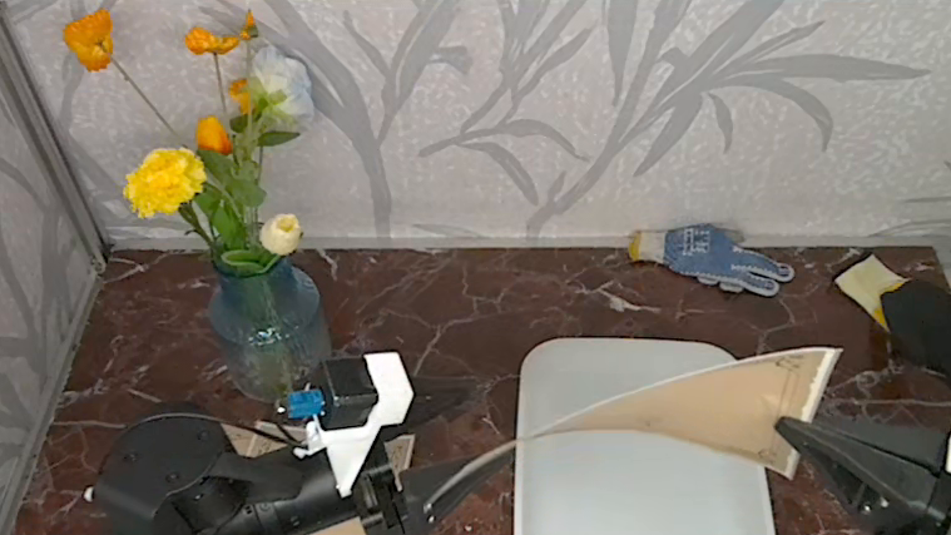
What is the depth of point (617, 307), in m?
1.168
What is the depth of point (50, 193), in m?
1.149
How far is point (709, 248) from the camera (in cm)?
120.7
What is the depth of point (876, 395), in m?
1.090
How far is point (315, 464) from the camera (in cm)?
54.1
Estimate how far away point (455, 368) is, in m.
1.106
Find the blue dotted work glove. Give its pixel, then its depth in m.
(708, 253), 1.206 m
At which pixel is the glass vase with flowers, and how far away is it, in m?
(271, 332), 0.994 m
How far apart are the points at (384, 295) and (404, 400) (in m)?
0.695
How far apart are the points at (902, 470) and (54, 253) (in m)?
1.077
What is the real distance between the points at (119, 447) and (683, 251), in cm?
86.1
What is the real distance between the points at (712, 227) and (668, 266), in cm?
9.3
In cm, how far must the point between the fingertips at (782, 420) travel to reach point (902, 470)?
6.4
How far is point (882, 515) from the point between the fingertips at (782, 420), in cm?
6.8
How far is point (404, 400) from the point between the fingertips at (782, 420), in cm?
20.2
